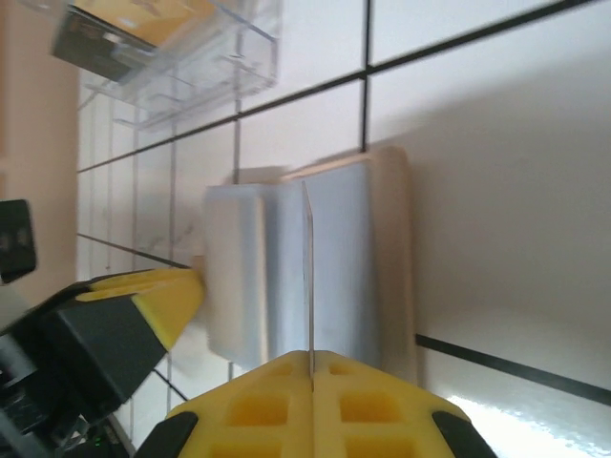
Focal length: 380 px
Input: Which is nearest the camera out of the surface at (565, 378) and the surface at (200, 45)?
Output: The surface at (565, 378).
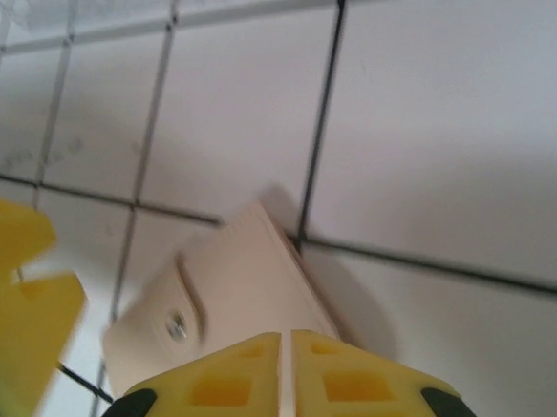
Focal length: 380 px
Input: Which is nearest the camera out of the surface at (480, 278) and the surface at (258, 380)?
Output: The surface at (258, 380).
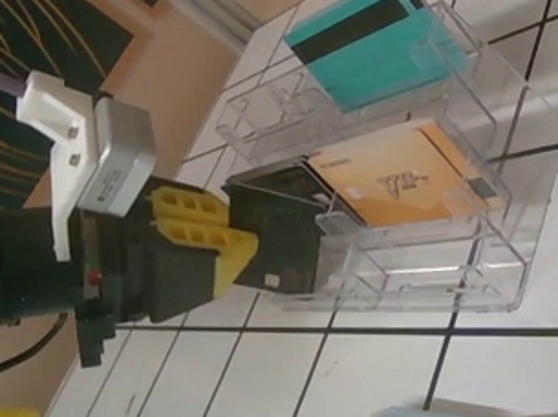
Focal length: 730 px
Input: Which is nearest the camera out of the surface at (203, 408) and the surface at (302, 139)?
Output: The surface at (302, 139).
